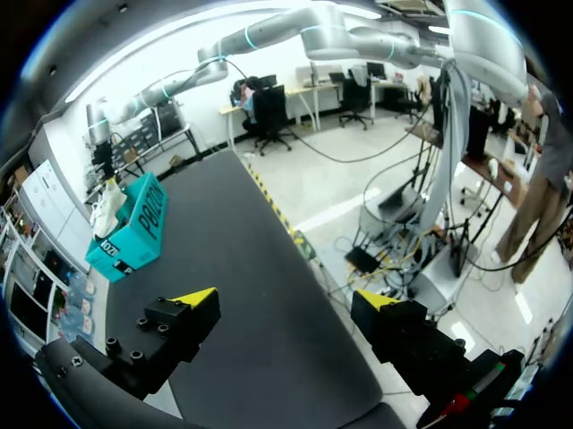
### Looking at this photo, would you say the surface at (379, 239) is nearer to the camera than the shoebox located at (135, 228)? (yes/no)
no

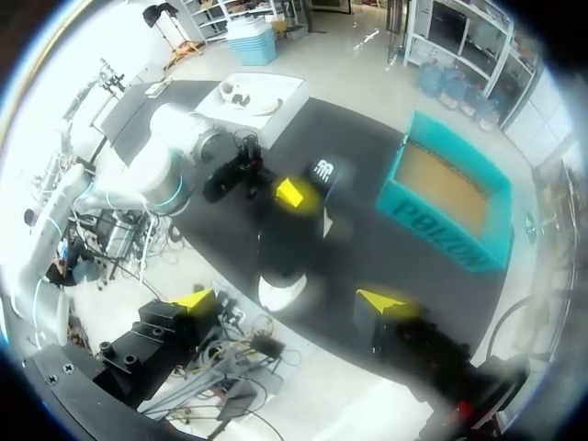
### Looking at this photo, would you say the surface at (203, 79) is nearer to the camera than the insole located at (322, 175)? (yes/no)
no

